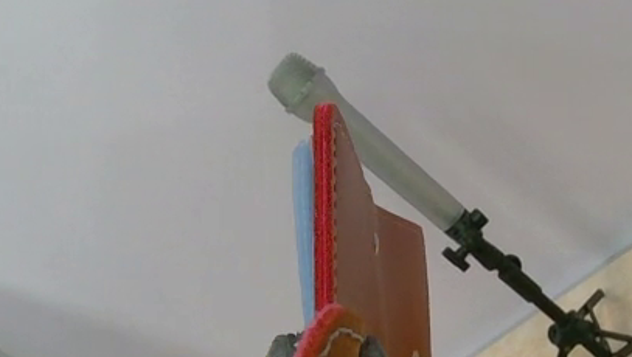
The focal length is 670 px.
Checking: how far is the point at [73, 275] from the holder located at [359, 232]? Roughly is fine. Don't use digits.
Answer: thirty-four inches
Checking: how far is the point at [586, 45] from the point at [587, 146]? Roughly is fine. Don't use digits.
Answer: four inches
Checking: how far is the point at [31, 24] from the point at [275, 247]? Roughly is fine. Don't use digits.
Answer: fourteen inches
Checking: how far is the point at [152, 171] from the point at [201, 289]? Roughly is fine. Don't use digits.
Answer: seven inches
Does the point at [73, 275] fall at a range of less than 20 inches from the camera?
Answer: no
Check which of the point at [152, 171] and the holder located at [359, 232] is farther from the camera.
Answer: the point at [152, 171]
How much distance separates the camera from the point at [587, 146]? Roughly is fine. Don't use digits.
Answer: twenty-eight inches
